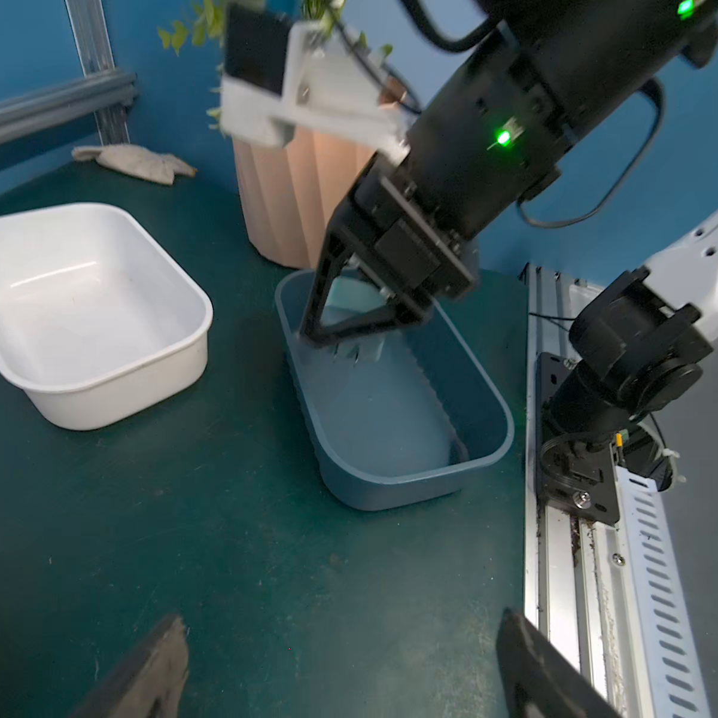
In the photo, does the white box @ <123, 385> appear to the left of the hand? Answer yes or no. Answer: Yes
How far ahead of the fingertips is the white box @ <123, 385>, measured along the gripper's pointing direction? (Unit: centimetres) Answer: I'd say 20.9 cm.
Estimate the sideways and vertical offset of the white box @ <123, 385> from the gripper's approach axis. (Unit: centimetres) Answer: It's 16.7 cm to the left and 5.4 cm down.
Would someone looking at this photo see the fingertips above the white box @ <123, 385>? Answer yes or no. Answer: No.
